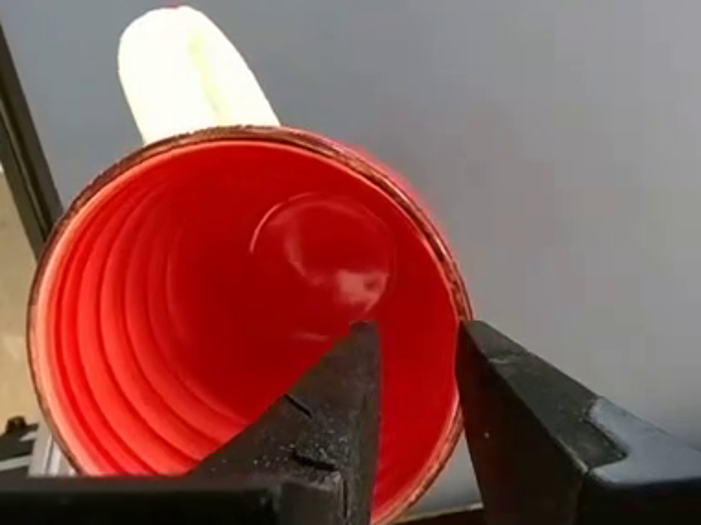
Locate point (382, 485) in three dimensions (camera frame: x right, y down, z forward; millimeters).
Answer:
(5, 37, 98)

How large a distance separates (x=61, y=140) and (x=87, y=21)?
0.05 m

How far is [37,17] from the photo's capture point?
0.24m

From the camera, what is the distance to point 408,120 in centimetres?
22.0

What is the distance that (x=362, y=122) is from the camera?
0.734 ft

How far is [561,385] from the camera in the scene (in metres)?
0.07

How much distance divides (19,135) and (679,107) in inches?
9.69

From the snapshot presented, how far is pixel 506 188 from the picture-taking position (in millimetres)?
219

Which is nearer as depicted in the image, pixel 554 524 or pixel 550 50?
pixel 554 524

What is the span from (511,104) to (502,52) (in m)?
0.02

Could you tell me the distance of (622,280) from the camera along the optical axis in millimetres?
220

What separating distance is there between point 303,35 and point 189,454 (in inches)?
6.26

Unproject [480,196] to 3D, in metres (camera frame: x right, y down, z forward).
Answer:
(0.049, -0.025, 0.222)

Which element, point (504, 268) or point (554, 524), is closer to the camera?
point (554, 524)

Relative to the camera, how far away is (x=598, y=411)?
68 millimetres

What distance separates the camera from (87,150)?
24.7 centimetres

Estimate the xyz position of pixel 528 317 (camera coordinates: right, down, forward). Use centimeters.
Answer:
(7.0, 2.2, 23.0)

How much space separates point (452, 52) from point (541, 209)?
0.07 m

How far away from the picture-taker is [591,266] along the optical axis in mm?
221

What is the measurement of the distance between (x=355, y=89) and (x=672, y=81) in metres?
0.11

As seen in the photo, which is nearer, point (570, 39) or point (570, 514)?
point (570, 514)
